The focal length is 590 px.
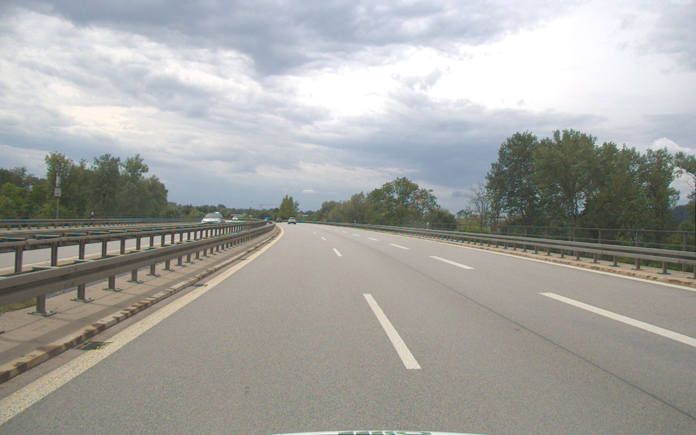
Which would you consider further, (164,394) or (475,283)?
(475,283)

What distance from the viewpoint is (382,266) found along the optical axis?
18.6 meters

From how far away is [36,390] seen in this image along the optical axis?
5.18 meters

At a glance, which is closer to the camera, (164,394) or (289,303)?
(164,394)

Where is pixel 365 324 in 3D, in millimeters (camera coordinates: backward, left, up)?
(-8453, -166, -1524)

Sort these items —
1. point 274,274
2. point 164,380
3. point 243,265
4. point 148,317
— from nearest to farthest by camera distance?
point 164,380, point 148,317, point 274,274, point 243,265

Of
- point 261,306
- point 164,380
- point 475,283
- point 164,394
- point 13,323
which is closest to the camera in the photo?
point 164,394

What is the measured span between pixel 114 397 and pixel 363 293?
7471mm

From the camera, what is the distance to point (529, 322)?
8.82 metres

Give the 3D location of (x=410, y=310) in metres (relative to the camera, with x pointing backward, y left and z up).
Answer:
(-9.89, -0.96, -1.55)

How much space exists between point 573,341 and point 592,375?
1734mm

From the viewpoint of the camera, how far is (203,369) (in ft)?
19.4

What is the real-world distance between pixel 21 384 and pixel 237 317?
382 centimetres

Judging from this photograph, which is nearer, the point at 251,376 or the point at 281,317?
the point at 251,376

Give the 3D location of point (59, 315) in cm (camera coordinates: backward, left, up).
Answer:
(-795, 400, -132)

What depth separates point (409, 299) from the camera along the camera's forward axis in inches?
440

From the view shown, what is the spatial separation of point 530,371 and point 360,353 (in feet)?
6.13

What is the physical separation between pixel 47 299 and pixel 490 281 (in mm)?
9953

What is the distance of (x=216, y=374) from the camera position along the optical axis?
18.7 feet

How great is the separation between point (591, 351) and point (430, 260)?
1462 centimetres

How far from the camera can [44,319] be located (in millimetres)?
7597

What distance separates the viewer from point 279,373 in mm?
5741

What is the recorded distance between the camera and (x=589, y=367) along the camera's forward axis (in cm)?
613
